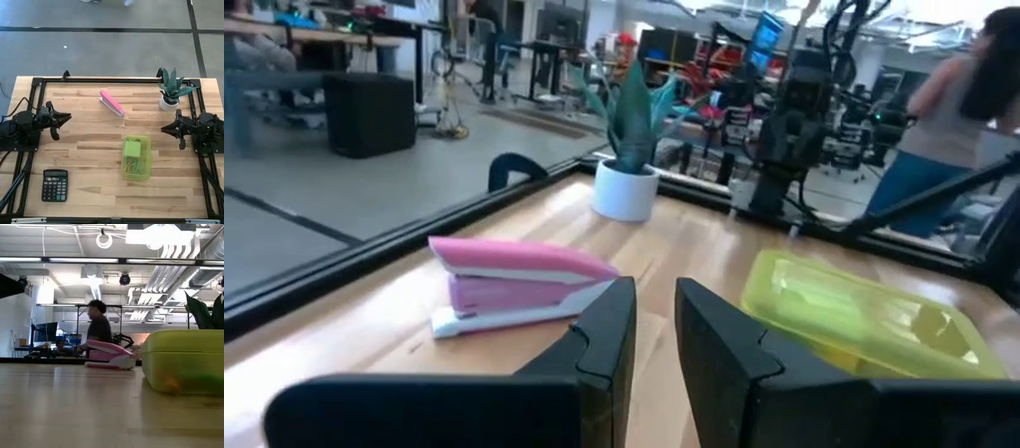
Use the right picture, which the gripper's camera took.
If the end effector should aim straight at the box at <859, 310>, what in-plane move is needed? Right 21.6 cm, down 15.3 cm.
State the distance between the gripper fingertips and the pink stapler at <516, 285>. Roughly 24.6 cm.
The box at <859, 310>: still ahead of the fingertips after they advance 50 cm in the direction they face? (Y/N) N.
